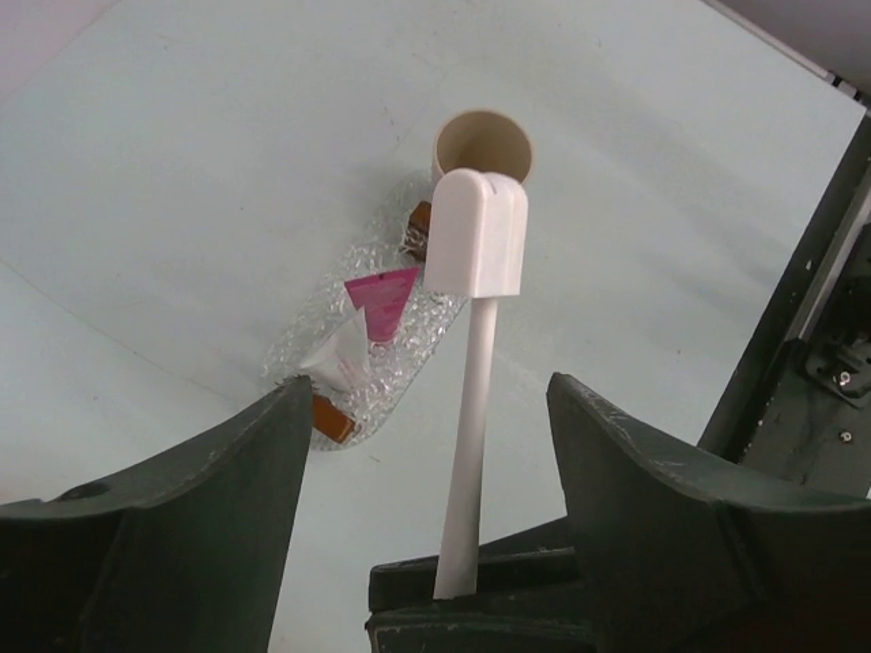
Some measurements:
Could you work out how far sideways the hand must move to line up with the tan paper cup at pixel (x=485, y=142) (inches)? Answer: 1.6 in right, more or less.
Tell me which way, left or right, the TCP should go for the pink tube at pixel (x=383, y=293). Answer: Confirmed: left.
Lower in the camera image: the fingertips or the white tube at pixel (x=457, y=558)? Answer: In the camera image, the white tube at pixel (x=457, y=558) appears lower than the fingertips.
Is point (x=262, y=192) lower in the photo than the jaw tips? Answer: No.
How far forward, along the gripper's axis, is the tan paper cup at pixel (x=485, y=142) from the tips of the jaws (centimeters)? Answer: Close to 31.9 cm.
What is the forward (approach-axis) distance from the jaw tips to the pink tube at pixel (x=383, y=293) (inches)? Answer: About 5.8 in, forward only.
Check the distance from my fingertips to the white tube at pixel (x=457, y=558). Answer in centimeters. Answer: Around 4.4 cm to the white tube at pixel (x=457, y=558).
